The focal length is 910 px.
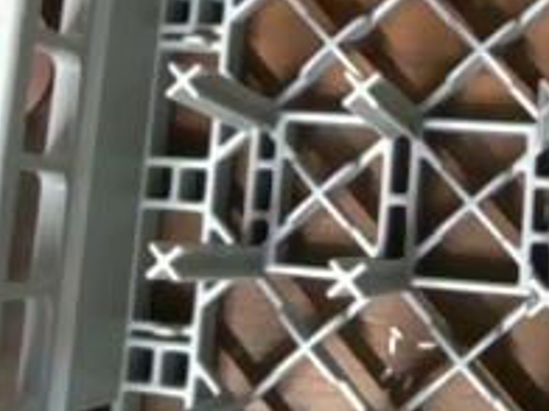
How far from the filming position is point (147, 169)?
34.5 cm

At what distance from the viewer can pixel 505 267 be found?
31.3cm

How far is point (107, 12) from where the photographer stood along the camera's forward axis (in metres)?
0.313

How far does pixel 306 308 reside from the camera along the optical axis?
1.095ft

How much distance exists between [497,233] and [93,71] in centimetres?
14.8

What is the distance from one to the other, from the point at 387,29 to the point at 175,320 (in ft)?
0.440

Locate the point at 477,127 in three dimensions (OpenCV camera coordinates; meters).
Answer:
(0.071, -0.027, 0.311)

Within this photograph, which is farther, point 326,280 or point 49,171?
point 326,280

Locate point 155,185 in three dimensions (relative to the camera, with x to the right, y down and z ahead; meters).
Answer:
(-0.044, -0.008, 0.346)

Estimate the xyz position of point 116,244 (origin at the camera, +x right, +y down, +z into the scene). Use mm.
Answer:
(-55, 13, 332)

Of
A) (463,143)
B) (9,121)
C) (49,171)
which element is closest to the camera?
(9,121)

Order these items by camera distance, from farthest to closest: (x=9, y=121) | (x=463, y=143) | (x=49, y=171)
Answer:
(x=463, y=143) > (x=49, y=171) > (x=9, y=121)

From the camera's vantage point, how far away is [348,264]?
1.066ft

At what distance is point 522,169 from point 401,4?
0.075 meters

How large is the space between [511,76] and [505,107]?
0.46 inches

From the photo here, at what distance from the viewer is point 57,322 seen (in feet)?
0.994

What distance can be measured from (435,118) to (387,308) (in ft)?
0.230

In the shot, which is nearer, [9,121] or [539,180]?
[9,121]

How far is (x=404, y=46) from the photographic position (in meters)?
0.330

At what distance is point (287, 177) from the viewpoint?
332mm

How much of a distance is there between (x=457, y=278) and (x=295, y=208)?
64 mm

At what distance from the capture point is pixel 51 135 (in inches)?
11.94
